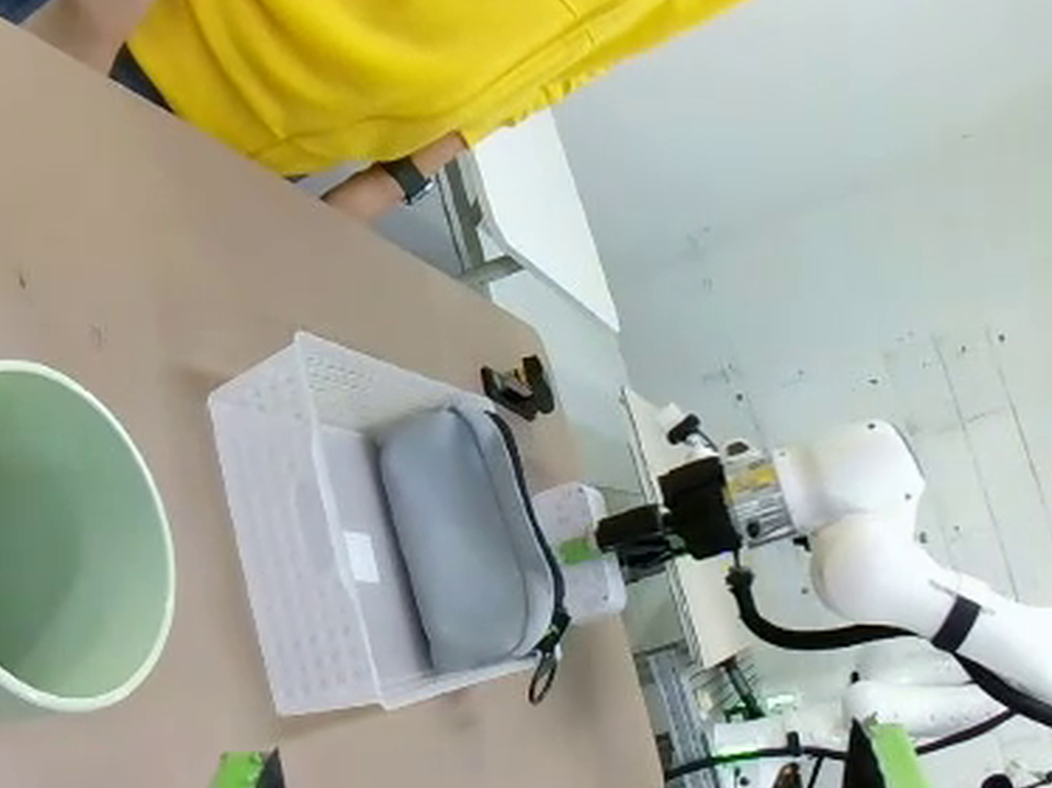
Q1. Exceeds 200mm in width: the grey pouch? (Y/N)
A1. N.

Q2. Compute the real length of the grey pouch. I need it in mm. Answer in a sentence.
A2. The span of the grey pouch along its longest direction is 182mm.

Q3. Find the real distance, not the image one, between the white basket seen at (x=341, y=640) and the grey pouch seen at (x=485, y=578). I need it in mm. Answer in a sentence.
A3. From the white basket seen at (x=341, y=640) to the grey pouch seen at (x=485, y=578) it is 170mm.

